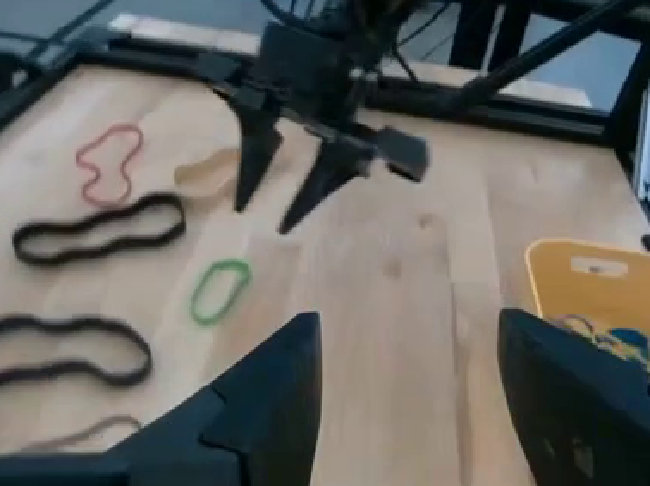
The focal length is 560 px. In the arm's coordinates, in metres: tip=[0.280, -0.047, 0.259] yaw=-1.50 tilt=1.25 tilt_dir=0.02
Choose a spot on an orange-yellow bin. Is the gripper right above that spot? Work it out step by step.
Orange-yellow bin: pixel (609, 297)
Going straight down, the gripper lands: below the picture
Gap right in the picture ≈ 0.241 m
Gap up in the picture ≈ 0.257 m
Picture right, in the arm's axes = (cos(yaw), sin(yaw)) = (cos(-1.50), sin(-1.50)) = (0.071, -0.997)
Picture up, in the arm's axes = (-sin(yaw), cos(yaw)) = (0.997, 0.071)
Move = gap right × picture right + gap up × picture up = 0.241 × (0.071, -0.997) + 0.257 × (0.997, 0.071) = (0.273, -0.222) m
Goal = tip + move = (0.280, -0.047) + (0.273, -0.222) = (0.553, -0.269) m
Length of the move = √(0.273² + (-0.222)²) = 0.352 m
Lined up (within 0.02 m)? 0.352 ≥ 0.02, so no
